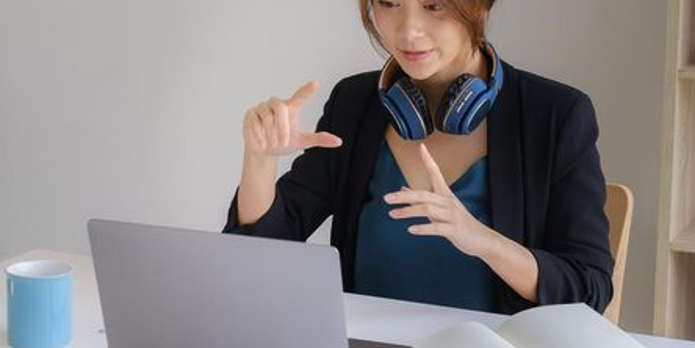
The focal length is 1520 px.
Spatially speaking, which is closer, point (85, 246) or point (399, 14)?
point (399, 14)

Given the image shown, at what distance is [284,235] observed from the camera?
2.35 m

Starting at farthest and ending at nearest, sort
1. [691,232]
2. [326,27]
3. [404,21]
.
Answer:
[326,27] → [691,232] → [404,21]

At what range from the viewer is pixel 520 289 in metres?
2.16

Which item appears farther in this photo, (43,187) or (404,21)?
(43,187)

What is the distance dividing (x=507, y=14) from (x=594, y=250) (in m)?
1.19

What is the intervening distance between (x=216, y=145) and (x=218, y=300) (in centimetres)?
198

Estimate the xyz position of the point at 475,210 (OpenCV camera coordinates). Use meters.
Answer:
(0.20, 0.06, 2.34)

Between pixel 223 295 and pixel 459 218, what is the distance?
1.35 feet

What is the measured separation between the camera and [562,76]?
10.9 feet

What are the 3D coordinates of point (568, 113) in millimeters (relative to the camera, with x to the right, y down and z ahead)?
(339, -92, 2334)

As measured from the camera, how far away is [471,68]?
2366 millimetres

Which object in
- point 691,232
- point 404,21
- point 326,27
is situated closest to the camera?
point 404,21

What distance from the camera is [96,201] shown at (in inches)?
154

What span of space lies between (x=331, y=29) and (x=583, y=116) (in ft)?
4.22

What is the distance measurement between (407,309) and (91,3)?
6.29ft

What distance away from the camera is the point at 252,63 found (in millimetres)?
3641

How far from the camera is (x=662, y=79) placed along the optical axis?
3220 millimetres

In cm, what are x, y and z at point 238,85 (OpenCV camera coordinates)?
(-26, -21, 367)

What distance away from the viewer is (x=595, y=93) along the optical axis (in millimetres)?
3289

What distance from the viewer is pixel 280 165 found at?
3.63 meters

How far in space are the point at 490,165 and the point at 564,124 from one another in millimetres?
128

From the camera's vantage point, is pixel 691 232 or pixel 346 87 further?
pixel 691 232
